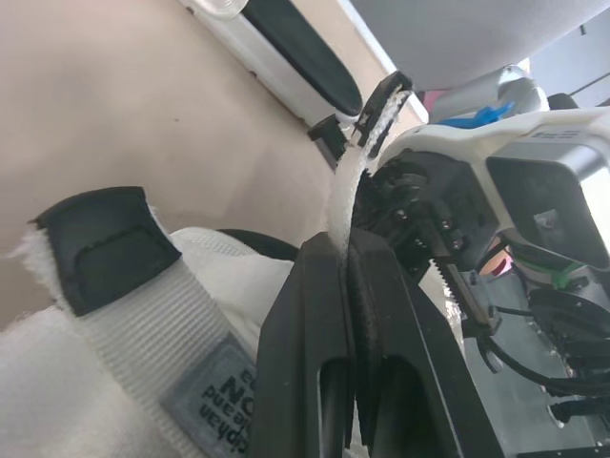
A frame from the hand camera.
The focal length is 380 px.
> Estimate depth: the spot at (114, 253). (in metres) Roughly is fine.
0.08
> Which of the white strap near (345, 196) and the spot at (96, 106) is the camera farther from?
spot at (96, 106)
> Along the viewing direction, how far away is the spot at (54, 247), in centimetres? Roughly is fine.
8
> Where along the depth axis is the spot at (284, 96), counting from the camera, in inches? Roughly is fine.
10
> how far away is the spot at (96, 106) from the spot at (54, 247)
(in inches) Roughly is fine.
3
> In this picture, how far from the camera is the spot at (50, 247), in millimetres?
76
